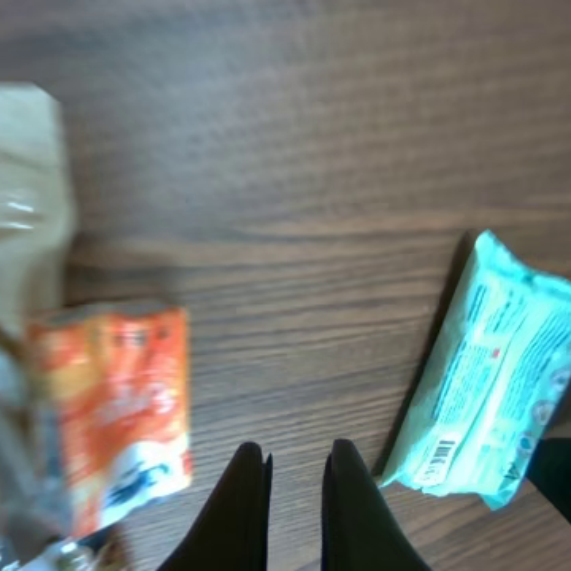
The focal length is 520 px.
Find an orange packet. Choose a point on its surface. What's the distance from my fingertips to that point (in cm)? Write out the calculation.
Where the fingertips would meet: pixel (284, 469), depth ≈ 9.5 cm
Orange packet: pixel (113, 346), depth ≈ 17.2 cm
Ahead = object depth - fingertip depth = 17.2 - 9.5 = 7.7 cm
Right of the fingertips ≈ -5.8 cm
Down from the fingertips ≈ -1.4 cm
Distance = √(ahead² + right² + down²) = √(7.7² + (-5.8)² + (-1.4)²) = 9.7 cm
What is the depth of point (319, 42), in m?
0.200
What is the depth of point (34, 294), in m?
0.176
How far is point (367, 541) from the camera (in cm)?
6.1
